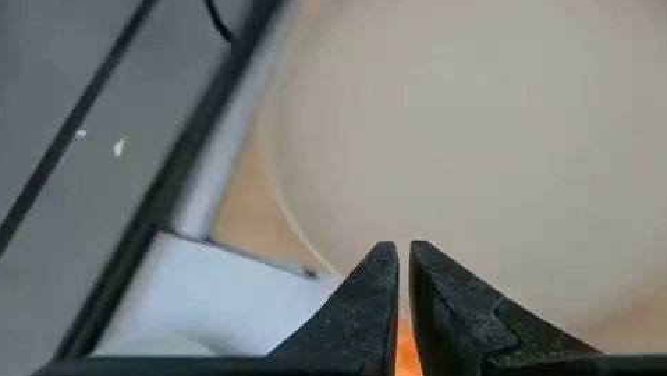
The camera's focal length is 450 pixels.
[INFO] farther from camera (point (x=192, y=92) vs point (x=645, y=326)): Point (x=192, y=92).
[INFO] point (x=645, y=326) to point (x=192, y=92) dist: 143.2 cm.
[INFO] point (x=120, y=4) distance from lens: 163.1 cm.
[INFO] distance camera to point (x=187, y=4): 154.7 cm.
[INFO] distance from camera to point (x=433, y=166): 21.7 cm.
[INFO] distance from camera to point (x=581, y=202): 19.2 cm.
[INFO] point (x=361, y=205) depth from viewpoint: 22.1 cm.
